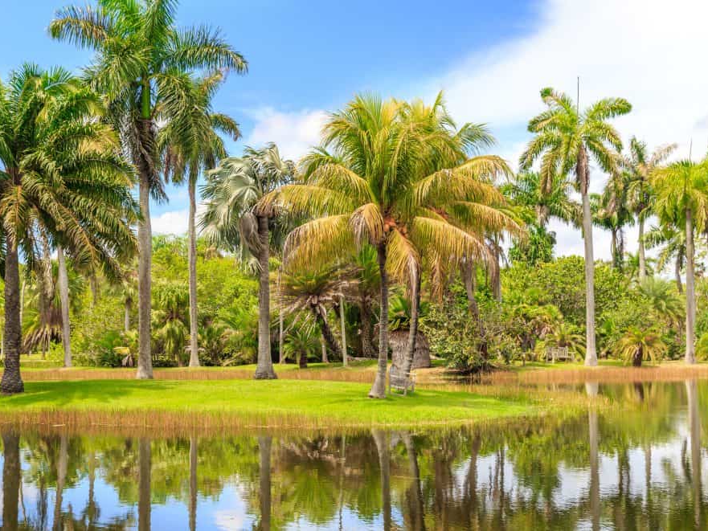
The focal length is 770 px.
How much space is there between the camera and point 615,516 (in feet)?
38.6

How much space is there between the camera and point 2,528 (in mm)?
11490

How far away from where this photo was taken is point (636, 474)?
49.6 ft

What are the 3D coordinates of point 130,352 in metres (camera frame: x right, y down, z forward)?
(-13.42, 5.21, 46.39)

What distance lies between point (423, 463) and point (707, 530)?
6343 mm

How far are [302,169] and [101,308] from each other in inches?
1112

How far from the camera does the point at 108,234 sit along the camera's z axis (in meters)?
28.4

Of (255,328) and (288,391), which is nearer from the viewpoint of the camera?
(288,391)

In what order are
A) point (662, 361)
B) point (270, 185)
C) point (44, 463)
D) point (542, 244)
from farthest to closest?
point (542, 244) > point (662, 361) > point (270, 185) > point (44, 463)

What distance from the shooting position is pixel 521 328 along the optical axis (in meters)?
41.8

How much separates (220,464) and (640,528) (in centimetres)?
863

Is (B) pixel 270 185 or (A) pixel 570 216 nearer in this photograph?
(B) pixel 270 185

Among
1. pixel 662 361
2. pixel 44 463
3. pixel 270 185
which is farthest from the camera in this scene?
pixel 662 361

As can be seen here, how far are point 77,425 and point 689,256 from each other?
4205cm

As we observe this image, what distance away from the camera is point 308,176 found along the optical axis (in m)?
27.0

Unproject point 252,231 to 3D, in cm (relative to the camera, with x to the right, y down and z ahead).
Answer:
(-435, -145, 3320)

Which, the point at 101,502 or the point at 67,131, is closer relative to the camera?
the point at 101,502

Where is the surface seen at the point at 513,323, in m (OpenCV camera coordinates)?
(8.70, 3.16, 42.44)

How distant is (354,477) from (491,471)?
110 inches

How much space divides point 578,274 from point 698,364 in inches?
384

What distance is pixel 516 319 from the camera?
42.6 meters

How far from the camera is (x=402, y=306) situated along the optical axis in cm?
3787

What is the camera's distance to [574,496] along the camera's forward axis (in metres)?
13.2
